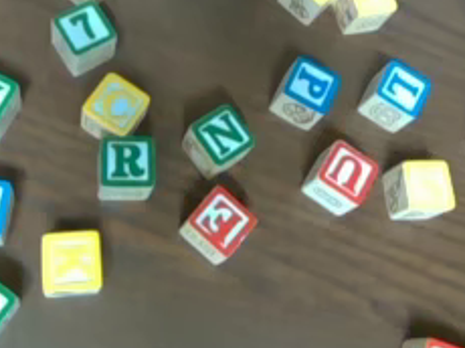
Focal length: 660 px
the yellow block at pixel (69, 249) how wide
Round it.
about 1 in
